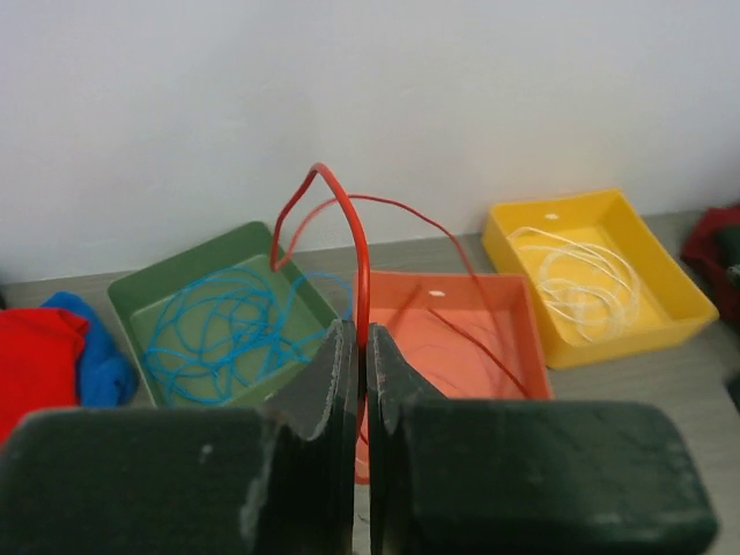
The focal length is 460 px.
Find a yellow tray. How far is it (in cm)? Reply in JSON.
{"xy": [599, 219], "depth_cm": 61.3}
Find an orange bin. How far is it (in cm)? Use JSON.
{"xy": [443, 355], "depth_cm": 49.4}
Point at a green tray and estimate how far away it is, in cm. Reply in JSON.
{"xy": [140, 295], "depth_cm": 49.6}
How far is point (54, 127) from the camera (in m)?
0.40
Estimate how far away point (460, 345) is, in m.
0.50
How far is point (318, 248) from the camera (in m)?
0.58
